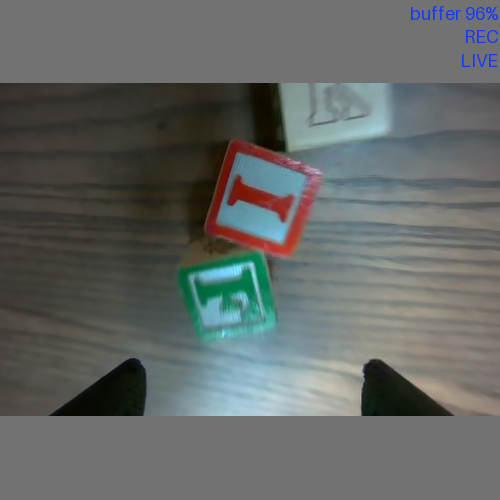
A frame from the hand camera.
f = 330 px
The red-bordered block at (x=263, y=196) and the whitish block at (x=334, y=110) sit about 31 mm from each other.
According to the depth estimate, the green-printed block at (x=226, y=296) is 111 mm from the camera.
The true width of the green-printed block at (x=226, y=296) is 29 mm.
